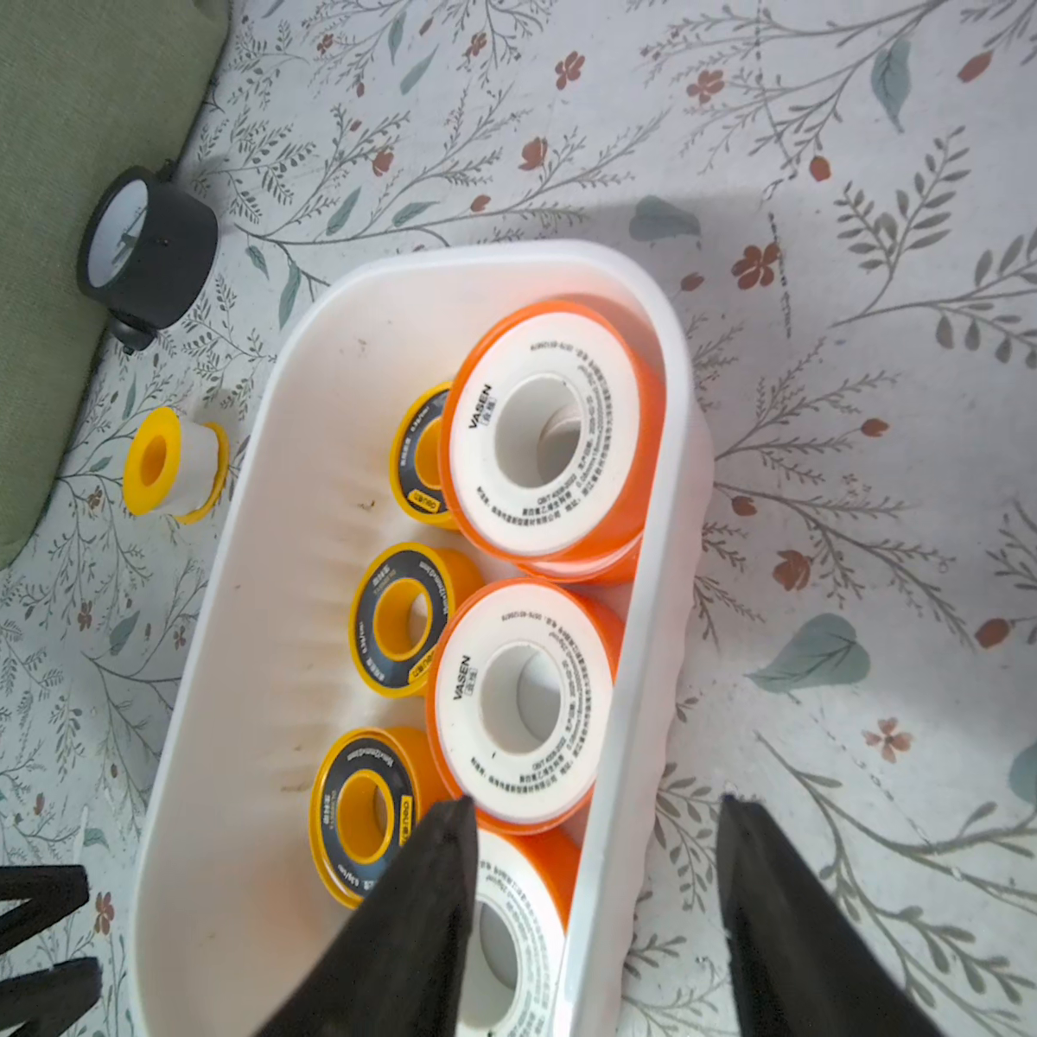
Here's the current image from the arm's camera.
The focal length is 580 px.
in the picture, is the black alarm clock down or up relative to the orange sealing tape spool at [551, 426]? up
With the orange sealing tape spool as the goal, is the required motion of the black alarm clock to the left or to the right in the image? right
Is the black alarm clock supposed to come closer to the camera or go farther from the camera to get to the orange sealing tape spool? closer
